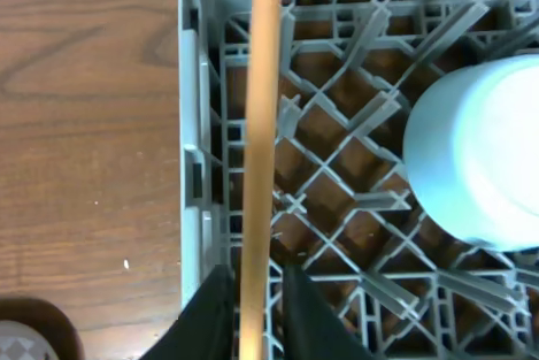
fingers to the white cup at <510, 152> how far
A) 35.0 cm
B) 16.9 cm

B

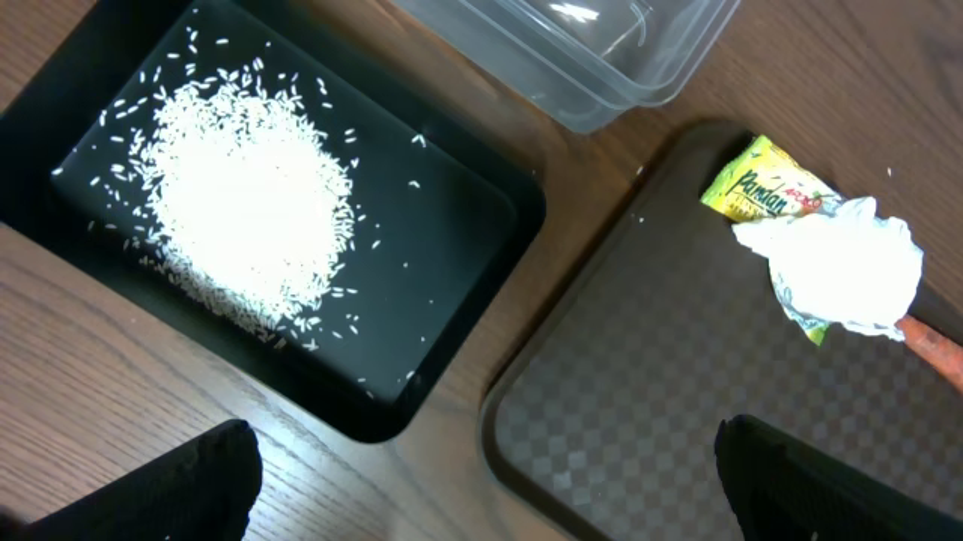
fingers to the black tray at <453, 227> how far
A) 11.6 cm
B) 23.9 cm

B

